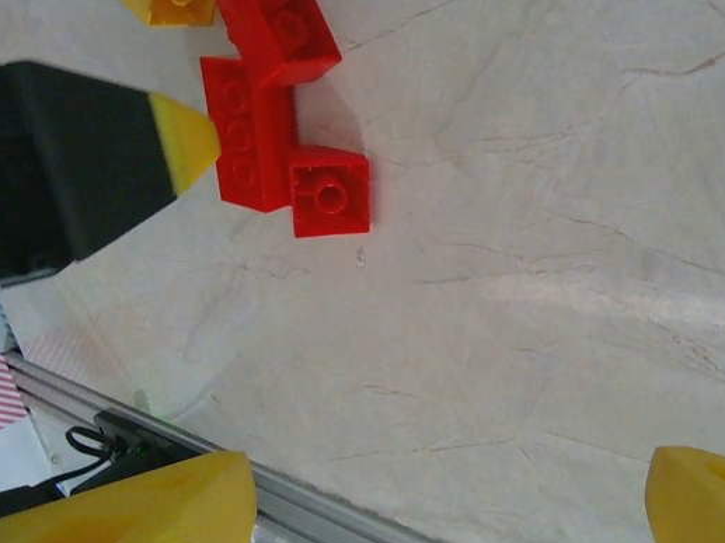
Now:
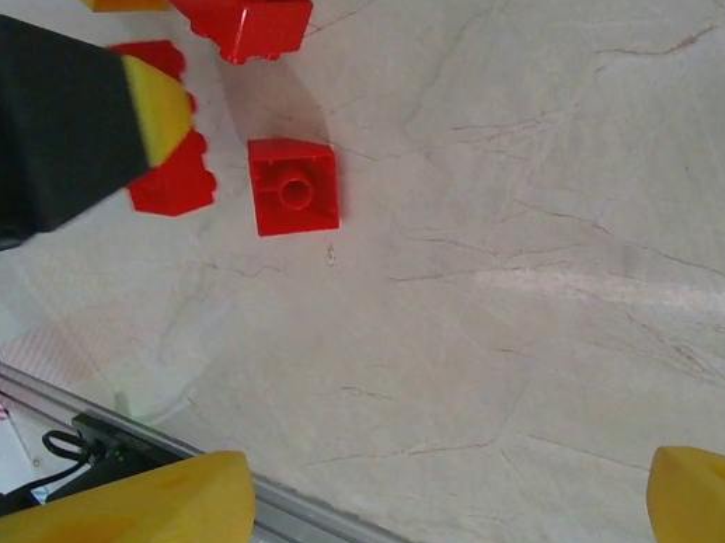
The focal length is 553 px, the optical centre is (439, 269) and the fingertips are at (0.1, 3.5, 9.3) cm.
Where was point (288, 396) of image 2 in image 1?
[312, 394]
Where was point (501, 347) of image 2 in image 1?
[524, 347]
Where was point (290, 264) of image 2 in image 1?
[321, 266]
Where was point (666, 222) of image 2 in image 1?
[685, 229]
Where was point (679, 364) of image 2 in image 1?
[694, 363]
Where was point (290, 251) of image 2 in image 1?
[322, 254]
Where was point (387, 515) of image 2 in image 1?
[406, 512]
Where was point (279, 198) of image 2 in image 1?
[315, 202]
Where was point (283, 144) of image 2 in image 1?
[321, 152]
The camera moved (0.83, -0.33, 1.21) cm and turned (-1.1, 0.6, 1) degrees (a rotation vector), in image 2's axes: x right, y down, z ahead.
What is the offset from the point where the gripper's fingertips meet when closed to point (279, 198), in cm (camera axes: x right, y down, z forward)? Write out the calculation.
Match in image 1: (315, 202)
Lens distortion: small
With the camera's turn undone = (315, 202) rotated by (1.1, -0.6, -1) degrees = (307, 193)
Shift in x = 307 − 279 = 28 px
Pixels from centre = 307 − 439 = -132 px
Depth = (focal length × move right − pixels from centre × move ahead) / shift = (553 × 0.83 − (-132) × 1.21) / 28 = (458.99 − (-159.72)) / 28 = 618.71 / 28 = 22.1 cm
Right of the camera = (x − centre x) × depth / focal length = (279 − 439) × 22.1 / 553 = -6.4 cm
Down from the camera = (y − centre y) × depth / focal length = (198 − 269) × 22.1 / 553 = -2.8 cm
Offset = (right, down, depth) − fingertips = (-6.4, -2.8, 22.1) − (0.1, 3.5, 9.3) = (-6.5, -6.3, 12.8) cm
Between the fingers? no
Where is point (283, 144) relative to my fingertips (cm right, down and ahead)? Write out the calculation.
Match in image 1: (321, 152)
Lens distortion: small
With the camera's turn undone = (321, 152) rotated by (1.1, -0.6, -1) degrees = (312, 143)
Shift in x = 312 − 283 = 29 px
Pixels from centre = 312 − 439 = -127 px
Depth = (focal length × move right − pixels from centre × move ahead) / shift = (553 × 0.83 − (-127) × 1.21) / 29 = (458.99 − (-153.67)) / 29 = 612.66 / 29 = 21.1 cm
Right of the camera = (x − centre x) × depth / focal length = (283 − 439) × 21.1 / 553 = -6.0 cm
Down from the camera = (y − centre y) × depth / focal length = (144 − 269) × 21.1 / 553 = -4.8 cm
Offset = (right, down, depth) − fingertips = (-6.0, -4.8, 21.1) − (0.1, 3.5, 9.3) = (-6.1, -8.3, 11.8) cm
Between the fingers? no
